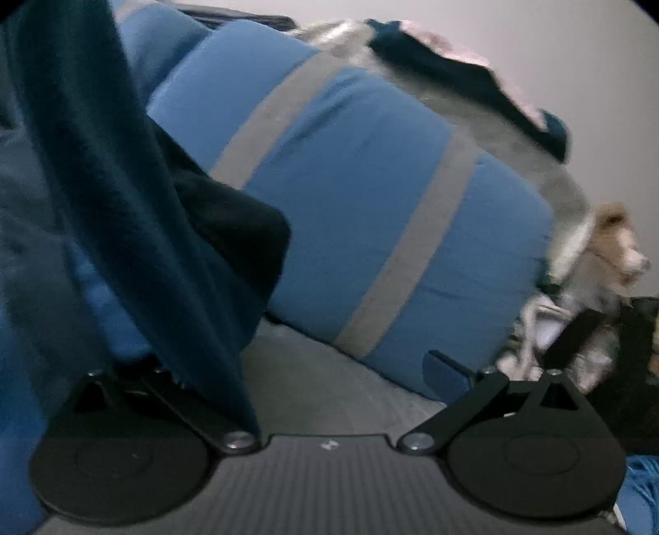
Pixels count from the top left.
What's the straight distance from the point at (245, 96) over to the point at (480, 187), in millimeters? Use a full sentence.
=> From the point at (245, 96) to the point at (480, 187) it is 301 millimeters.
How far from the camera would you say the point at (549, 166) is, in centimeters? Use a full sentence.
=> The distance between the lens and the point at (549, 166) is 42.3 centimeters.
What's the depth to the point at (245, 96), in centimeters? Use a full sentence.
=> The depth of the point at (245, 96) is 30.6 centimeters.
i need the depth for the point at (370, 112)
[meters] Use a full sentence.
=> The camera is separated from the point at (370, 112) by 0.318 meters.
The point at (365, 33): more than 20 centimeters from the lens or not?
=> yes
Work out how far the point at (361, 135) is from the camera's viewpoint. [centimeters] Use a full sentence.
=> From the viewpoint of this photo, the point at (361, 135) is 31.6 centimeters away.
